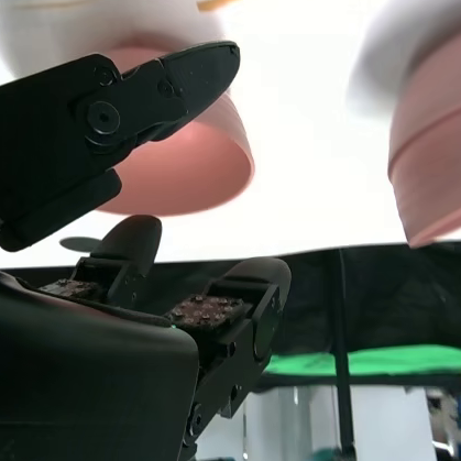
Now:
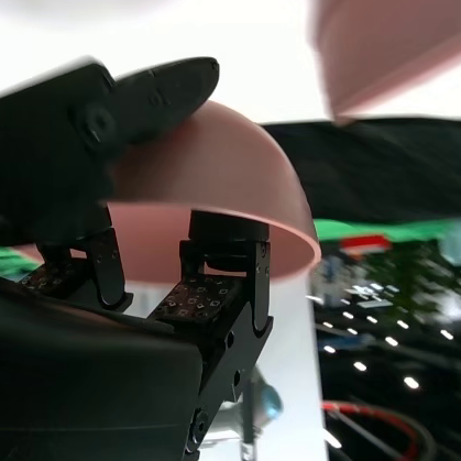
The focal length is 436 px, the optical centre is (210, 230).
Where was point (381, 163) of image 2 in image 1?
out of view
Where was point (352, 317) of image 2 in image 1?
out of view
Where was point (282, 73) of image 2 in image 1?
[372, 197]
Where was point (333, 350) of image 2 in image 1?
out of view
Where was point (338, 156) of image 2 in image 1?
[450, 278]
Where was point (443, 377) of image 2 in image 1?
out of view
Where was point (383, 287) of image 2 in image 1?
out of view
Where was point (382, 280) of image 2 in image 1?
out of view
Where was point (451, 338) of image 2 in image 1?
out of view
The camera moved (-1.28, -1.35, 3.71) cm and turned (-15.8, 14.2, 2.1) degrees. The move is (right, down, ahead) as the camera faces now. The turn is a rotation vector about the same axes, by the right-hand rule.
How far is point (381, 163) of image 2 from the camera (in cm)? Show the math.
Same point in image 1: out of view, so can't triangulate
Estimated depth ≈ 84.6 cm
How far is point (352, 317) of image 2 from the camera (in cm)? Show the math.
Same point in image 1: out of view, so can't triangulate
Estimated depth ≈ 488.0 cm
